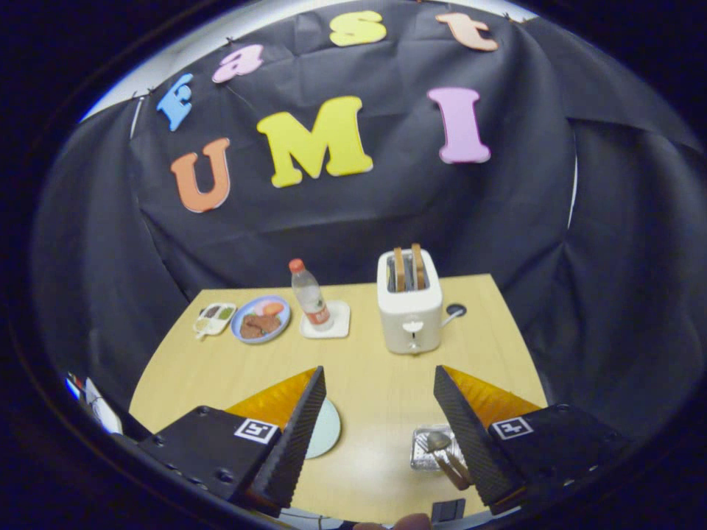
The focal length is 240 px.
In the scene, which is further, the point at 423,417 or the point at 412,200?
the point at 412,200

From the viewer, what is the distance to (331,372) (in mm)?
476

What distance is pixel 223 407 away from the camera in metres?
0.396

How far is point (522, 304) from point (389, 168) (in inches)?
31.82

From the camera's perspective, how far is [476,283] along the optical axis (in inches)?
25.82

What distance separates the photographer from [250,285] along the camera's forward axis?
0.976 m

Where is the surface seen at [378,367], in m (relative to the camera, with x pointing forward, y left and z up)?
(0.470, -0.050, -0.256)

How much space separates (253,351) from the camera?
0.561m

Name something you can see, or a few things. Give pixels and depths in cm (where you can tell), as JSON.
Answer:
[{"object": "clear water bottle", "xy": [310, 297]}, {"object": "wire cutlery holder", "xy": [426, 449]}, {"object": "light wooden table", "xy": [374, 367], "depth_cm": 47.2}, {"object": "white toaster", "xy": [410, 301], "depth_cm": 41.3}, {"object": "pale round plate", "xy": [328, 430], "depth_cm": 33.6}, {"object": "small white square coaster", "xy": [337, 324], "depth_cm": 61.2}]

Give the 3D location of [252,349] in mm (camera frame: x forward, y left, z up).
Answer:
(568, 284, -259)

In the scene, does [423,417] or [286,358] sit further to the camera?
[286,358]

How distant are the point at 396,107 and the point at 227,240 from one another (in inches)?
32.58

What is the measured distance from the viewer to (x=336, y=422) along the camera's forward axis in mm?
339

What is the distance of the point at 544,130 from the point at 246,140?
3.202ft

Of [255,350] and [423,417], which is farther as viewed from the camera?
[255,350]

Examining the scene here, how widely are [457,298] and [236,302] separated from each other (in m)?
0.742

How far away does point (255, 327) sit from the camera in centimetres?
61.8

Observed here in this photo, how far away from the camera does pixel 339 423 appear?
0.333 meters
